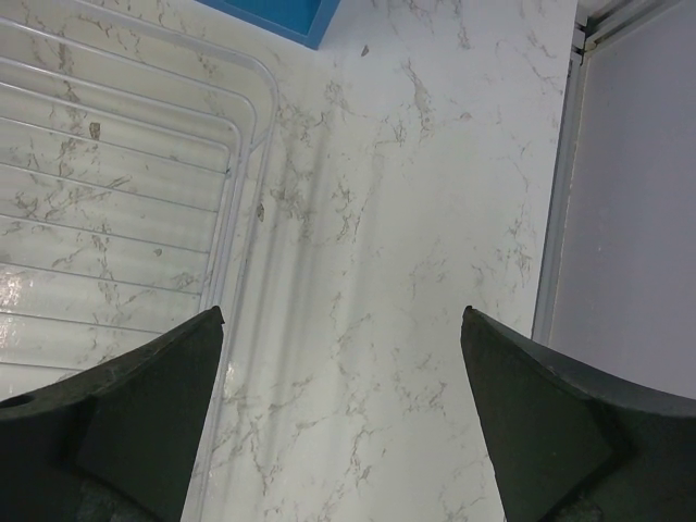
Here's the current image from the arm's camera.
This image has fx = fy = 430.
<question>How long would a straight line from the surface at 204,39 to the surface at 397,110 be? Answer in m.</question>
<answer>About 0.168m apart.</answer>
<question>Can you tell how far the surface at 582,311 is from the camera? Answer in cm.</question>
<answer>Roughly 44.1cm from the viewpoint.</answer>
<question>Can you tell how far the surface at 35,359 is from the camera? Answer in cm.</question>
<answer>I'd estimate 27.7cm.</answer>
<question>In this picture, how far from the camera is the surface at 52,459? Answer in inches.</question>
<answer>It's 2.5in away.</answer>
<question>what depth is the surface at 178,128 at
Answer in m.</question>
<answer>The camera is 0.318m from the surface at 178,128.</answer>
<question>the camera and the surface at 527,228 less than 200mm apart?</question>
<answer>No</answer>
